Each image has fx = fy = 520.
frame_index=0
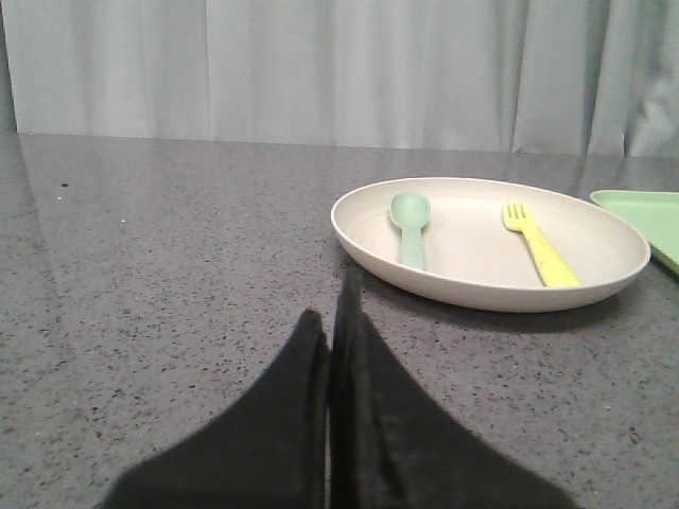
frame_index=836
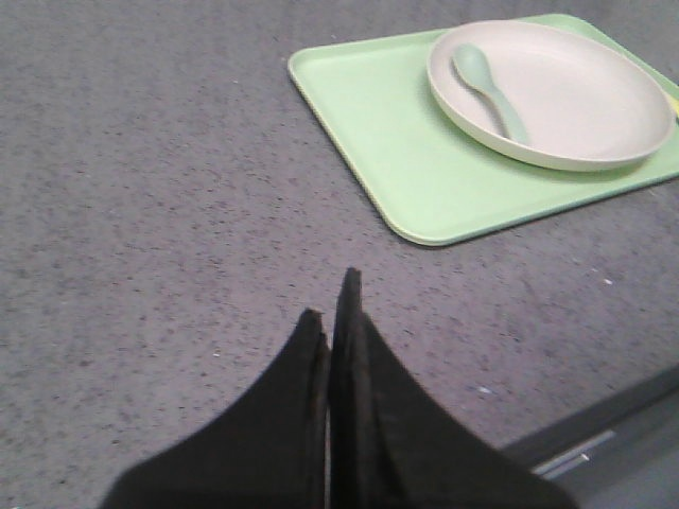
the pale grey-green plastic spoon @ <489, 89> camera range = 508 mm
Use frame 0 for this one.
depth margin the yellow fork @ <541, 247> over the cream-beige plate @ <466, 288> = 98 mm
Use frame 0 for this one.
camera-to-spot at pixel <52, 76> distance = 749 mm
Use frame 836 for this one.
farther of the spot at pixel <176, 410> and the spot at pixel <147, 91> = the spot at pixel <147, 91>
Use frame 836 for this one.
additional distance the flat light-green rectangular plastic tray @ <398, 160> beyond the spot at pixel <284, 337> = 117 mm
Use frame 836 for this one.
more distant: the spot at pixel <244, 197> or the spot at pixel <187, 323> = the spot at pixel <244, 197>
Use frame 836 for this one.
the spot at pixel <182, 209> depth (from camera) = 383 mm
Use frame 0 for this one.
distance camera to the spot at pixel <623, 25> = 694 mm
